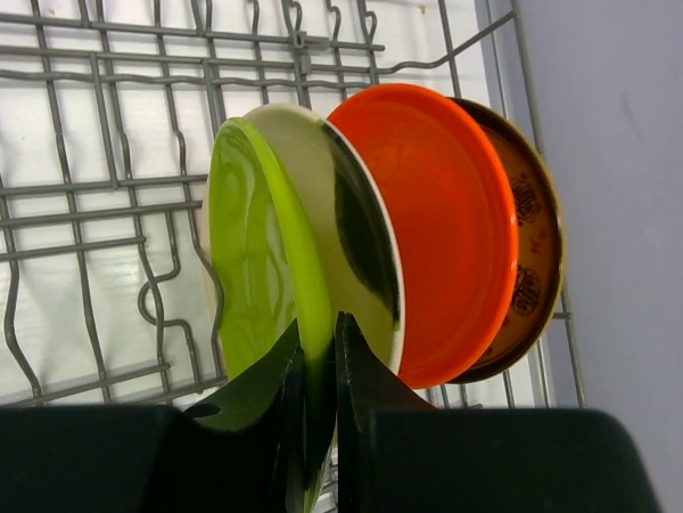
### Looking at this photo, would you say the point at (x=354, y=208) is nearer to the camera than the dish rack at pixel (x=89, y=125)? (Y/N)
Y

### At what distance from the camera does the lime green plate at pixel (x=246, y=257) appear (m)? A rough figure will do. Tell me briefly.
Close to 0.21 m.

### Depth to the point at (x=420, y=198), please. Answer in m. A rough figure will do. Tell me briefly.
Somewhere near 0.22 m.

### depth of the point at (x=675, y=202)
Answer in m. A rough figure will do. Answer in a sentence.
It's 0.33 m away.

### Could you estimate how far the point at (x=344, y=162) is from the camera (m)? A rough figure will do. Tell me briefly.
Maybe 0.15 m.

